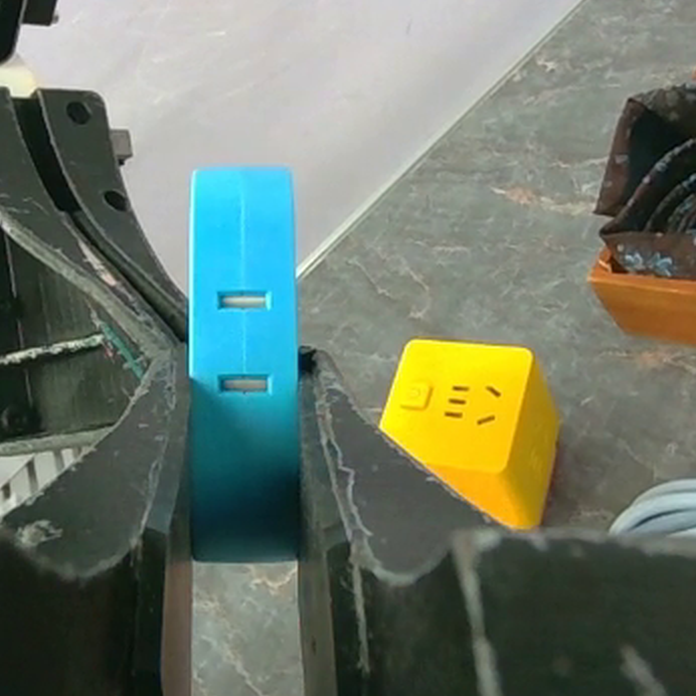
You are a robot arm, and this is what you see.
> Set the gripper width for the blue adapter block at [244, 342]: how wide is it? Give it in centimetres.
1.6 cm
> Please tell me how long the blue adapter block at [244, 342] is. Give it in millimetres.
61 mm
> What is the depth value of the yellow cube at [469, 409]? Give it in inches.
14.4 in
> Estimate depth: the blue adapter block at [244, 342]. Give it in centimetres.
13.0 cm
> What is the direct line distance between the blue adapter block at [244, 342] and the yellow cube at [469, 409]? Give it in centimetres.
25.6 cm
